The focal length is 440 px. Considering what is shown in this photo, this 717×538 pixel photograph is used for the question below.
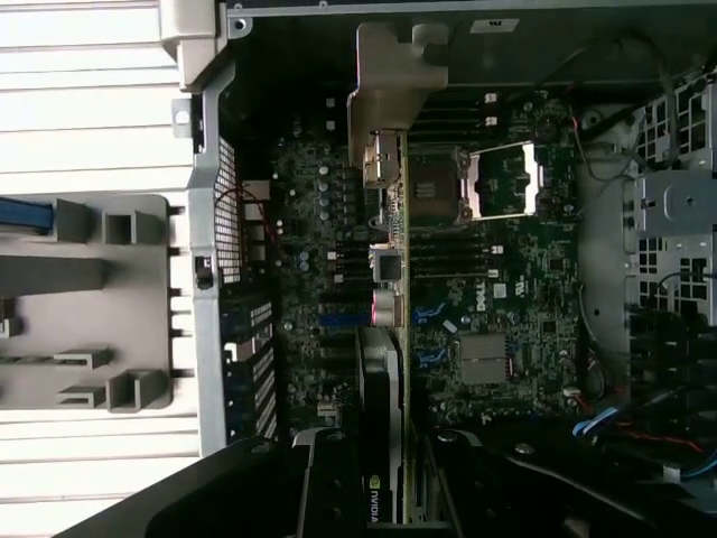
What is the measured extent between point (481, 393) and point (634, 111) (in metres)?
0.31

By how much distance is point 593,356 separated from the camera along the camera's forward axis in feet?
1.35

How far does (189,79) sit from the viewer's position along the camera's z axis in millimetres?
261

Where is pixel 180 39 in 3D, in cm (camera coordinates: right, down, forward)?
(-10.5, -13.9, 25.9)

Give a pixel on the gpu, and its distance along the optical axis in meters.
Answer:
(382, 370), 0.135 meters

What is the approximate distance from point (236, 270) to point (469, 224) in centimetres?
21.2

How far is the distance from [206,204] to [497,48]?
24.6cm

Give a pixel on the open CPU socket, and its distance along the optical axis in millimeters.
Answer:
(500, 179), 409 millimeters

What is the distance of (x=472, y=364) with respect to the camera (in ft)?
1.34

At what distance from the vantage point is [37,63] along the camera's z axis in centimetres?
42.2

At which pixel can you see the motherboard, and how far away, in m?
(493, 313), 0.412 m

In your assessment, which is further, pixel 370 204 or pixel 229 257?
pixel 370 204

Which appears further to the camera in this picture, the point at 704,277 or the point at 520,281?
the point at 520,281

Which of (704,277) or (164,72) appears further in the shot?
(164,72)

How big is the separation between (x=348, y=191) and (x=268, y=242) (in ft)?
0.29

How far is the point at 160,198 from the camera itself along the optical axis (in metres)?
0.42

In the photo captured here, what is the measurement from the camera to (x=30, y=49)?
422mm

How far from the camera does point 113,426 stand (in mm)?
434

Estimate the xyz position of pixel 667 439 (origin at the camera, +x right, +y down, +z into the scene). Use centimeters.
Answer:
(25.0, 13.4, 35.2)

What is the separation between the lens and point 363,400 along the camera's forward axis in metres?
0.13
